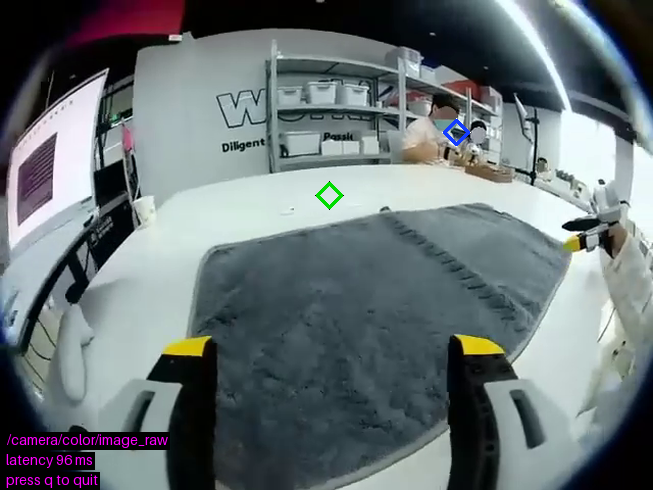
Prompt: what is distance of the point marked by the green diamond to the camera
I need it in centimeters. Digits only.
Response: 57.4

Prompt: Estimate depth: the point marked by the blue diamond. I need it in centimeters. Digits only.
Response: 275.9

